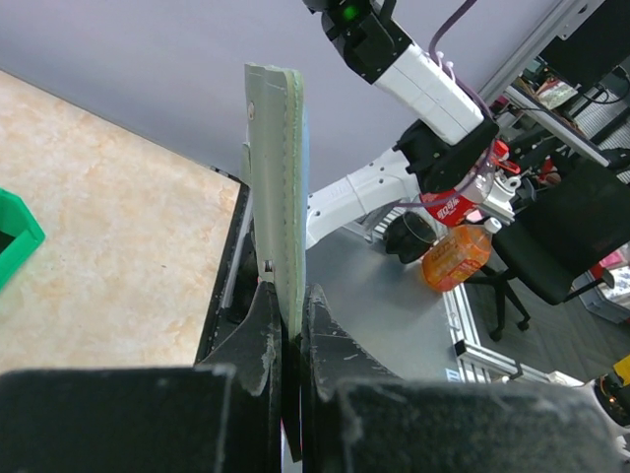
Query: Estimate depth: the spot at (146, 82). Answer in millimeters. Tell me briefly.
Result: The spot at (146, 82) lies at roughly 813 millimeters from the camera.
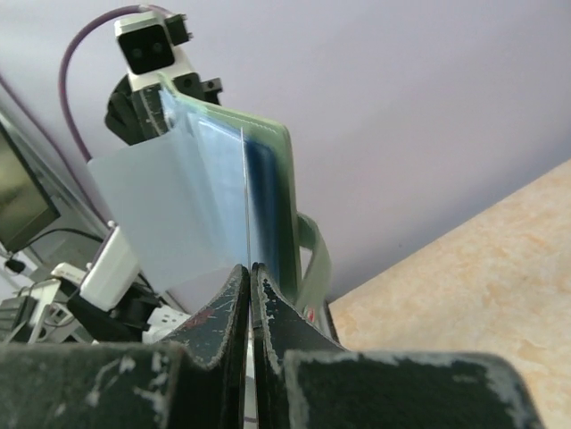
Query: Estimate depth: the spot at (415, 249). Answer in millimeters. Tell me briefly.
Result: The spot at (415, 249) lies at roughly 879 millimeters from the camera.
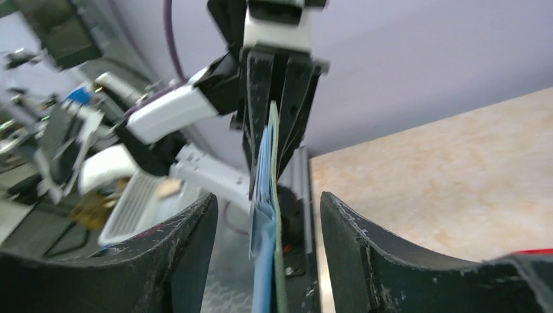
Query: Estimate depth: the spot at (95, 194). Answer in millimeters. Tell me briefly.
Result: The spot at (95, 194) lies at roughly 2666 millimeters from the camera.
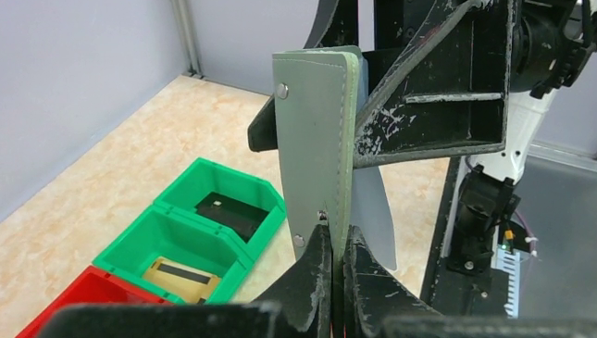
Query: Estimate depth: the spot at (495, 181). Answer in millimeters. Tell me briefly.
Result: The spot at (495, 181) lies at roughly 562 millimeters from the camera.
